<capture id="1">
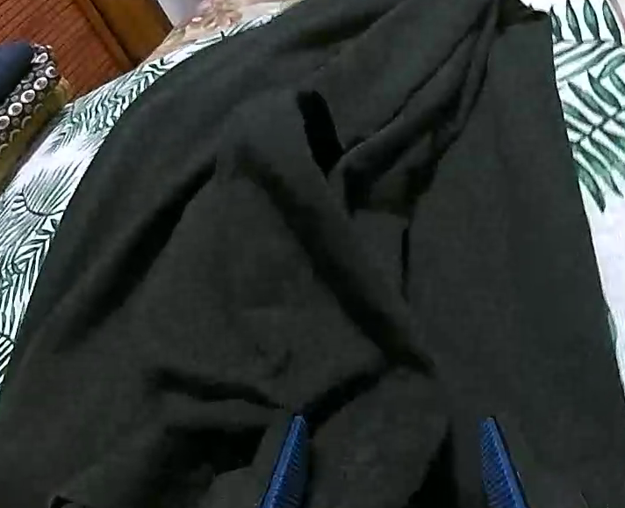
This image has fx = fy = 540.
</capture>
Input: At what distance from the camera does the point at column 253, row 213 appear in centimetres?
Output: 19 cm
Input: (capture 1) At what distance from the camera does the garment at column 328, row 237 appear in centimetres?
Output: 17 cm
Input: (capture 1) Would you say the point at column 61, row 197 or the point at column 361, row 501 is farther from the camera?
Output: the point at column 61, row 197
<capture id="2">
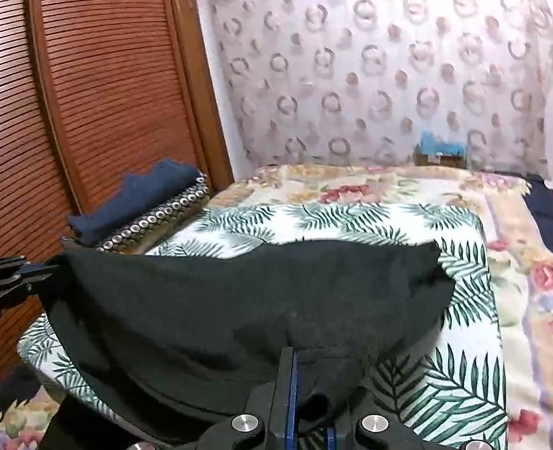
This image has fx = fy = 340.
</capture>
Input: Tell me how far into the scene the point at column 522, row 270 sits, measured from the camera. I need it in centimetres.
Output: 72 cm
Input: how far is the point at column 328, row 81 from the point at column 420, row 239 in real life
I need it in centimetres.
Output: 195 cm
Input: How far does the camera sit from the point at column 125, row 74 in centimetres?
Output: 118 cm
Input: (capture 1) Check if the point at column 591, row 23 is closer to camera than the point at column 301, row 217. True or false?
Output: false
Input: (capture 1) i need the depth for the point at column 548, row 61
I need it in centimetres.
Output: 24 cm
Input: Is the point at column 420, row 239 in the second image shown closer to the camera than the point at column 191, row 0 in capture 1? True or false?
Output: true
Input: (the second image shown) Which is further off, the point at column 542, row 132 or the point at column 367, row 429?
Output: the point at column 542, row 132
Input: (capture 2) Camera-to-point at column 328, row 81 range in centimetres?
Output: 213 cm
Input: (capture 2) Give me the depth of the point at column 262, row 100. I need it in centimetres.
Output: 239 cm
